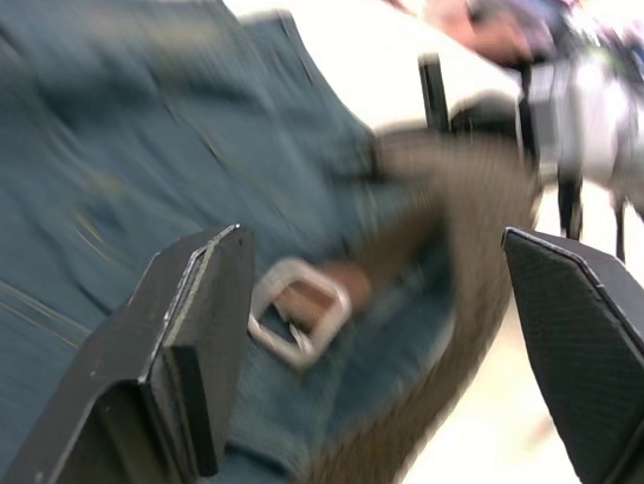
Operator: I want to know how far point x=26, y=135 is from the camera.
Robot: 243 mm
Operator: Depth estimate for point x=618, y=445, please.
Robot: 59 mm
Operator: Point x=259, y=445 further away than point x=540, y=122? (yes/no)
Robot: no
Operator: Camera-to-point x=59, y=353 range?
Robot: 188 mm
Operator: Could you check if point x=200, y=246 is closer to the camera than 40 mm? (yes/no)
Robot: no
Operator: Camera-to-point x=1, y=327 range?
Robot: 188 mm
